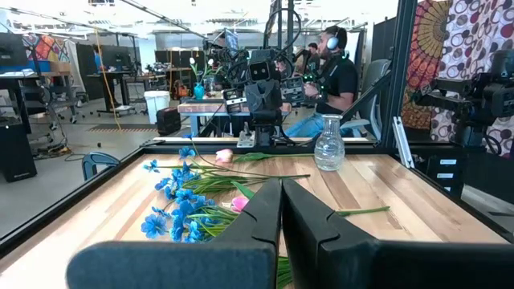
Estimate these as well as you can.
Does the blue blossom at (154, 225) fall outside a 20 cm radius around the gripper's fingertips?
Yes.
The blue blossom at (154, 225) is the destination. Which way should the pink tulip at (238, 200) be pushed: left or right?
Left.
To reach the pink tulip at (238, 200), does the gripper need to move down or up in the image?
Down.
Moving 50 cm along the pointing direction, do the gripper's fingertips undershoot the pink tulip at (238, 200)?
No.
